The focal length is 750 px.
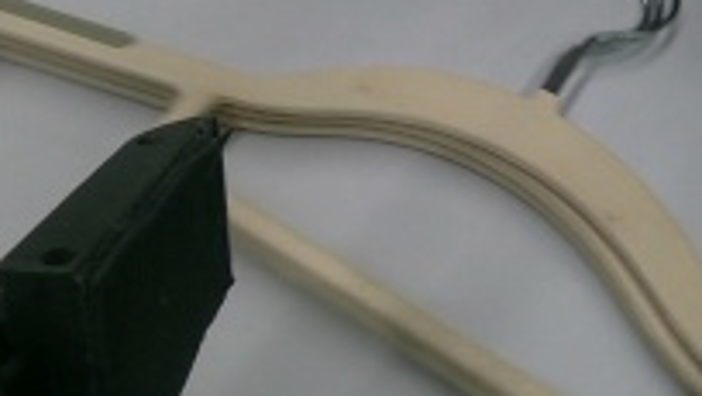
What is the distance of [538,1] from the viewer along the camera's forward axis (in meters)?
0.23

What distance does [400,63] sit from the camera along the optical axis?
219mm

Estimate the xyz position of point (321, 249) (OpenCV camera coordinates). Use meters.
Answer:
(-0.007, 0.012, 0.187)

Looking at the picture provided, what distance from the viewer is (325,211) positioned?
195 mm

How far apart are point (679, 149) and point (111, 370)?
0.18 metres

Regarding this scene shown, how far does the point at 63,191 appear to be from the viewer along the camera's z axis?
0.650 feet

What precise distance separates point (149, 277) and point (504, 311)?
0.12 m

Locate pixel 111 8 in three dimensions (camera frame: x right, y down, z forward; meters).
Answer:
(-0.073, -0.058, 0.230)

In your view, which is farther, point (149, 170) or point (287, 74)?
point (287, 74)

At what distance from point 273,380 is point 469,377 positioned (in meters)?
0.04

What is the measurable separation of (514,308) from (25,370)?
13.2 cm

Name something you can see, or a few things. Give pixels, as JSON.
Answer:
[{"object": "cream hanger", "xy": [411, 132]}]

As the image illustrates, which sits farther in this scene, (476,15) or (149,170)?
(476,15)

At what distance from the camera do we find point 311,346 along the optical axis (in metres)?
0.18

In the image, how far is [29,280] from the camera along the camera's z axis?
0.223 ft

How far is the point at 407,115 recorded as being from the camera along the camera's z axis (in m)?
0.20

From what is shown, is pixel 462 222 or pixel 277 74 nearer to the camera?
pixel 462 222

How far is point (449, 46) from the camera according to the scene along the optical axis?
0.732ft
